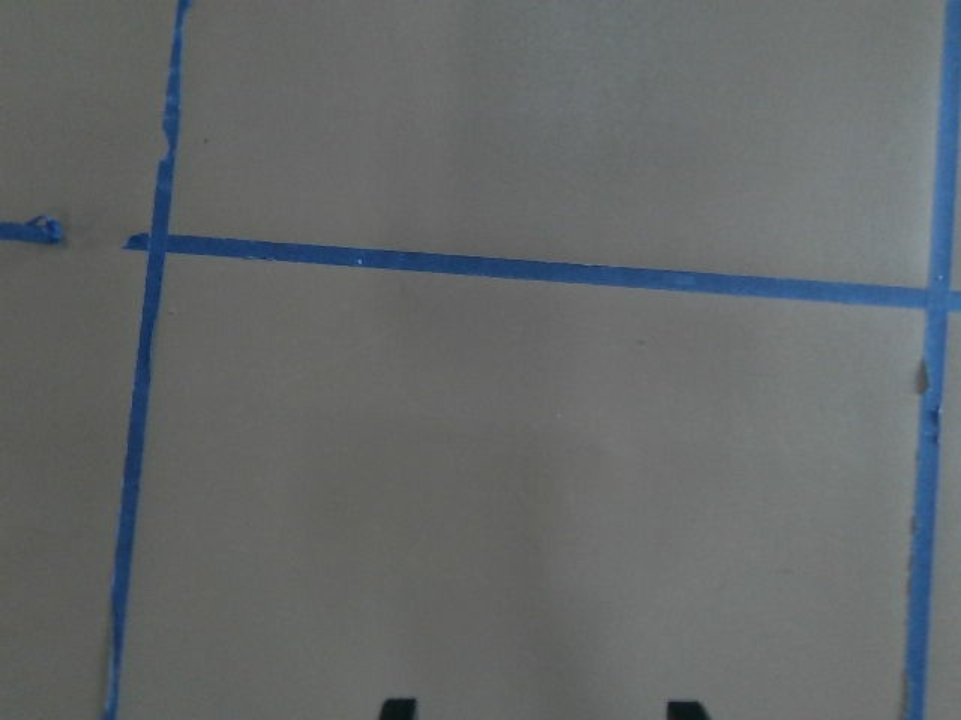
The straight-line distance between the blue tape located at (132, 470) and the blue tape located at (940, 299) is 43 centimetres.
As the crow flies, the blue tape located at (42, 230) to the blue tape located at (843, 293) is 43 centimetres.
